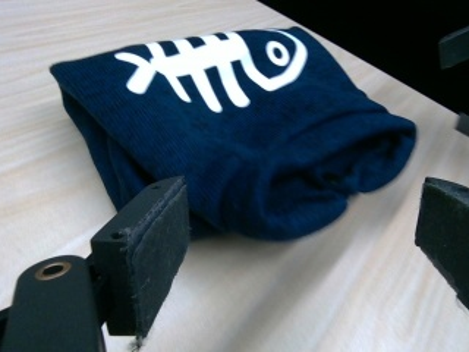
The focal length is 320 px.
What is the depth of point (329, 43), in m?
0.423
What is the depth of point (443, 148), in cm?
31.7
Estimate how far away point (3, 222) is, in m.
0.155
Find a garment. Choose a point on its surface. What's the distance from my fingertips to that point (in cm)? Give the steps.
Where the fingertips would meet: pixel (302, 197), depth: about 11.4 cm
Garment: pixel (235, 110), depth: about 21.1 cm
Ahead = object depth - fingertip depth = 21.1 - 11.4 = 9.7 cm
Right of the fingertips: about -3.6 cm
Down from the fingertips: about -5.1 cm
Distance = sqrt(ahead^2 + right^2 + down^2) = sqrt(9.7^2 + (-3.6)^2 + (-5.1)^2) = 11.5 cm
